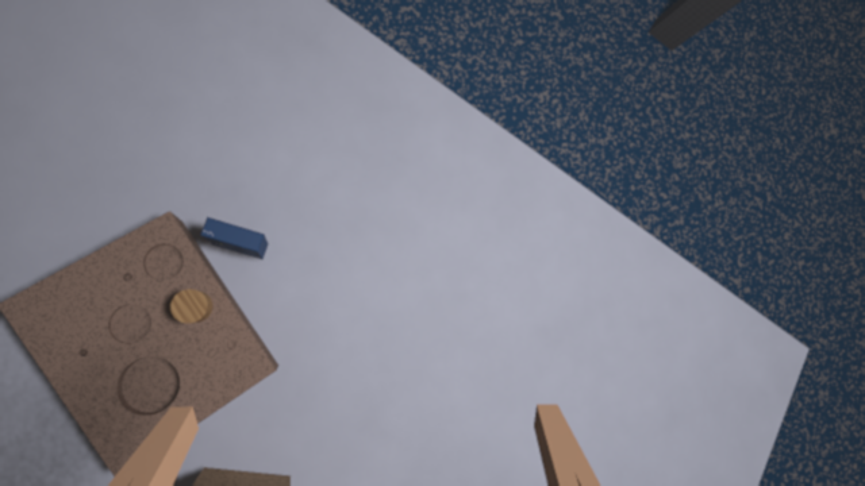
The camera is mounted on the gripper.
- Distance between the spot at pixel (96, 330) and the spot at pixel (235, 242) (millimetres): 113
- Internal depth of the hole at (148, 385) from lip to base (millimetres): 11
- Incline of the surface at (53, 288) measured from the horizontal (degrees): 0
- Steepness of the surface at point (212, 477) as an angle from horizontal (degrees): 90
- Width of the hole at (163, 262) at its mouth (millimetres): 27
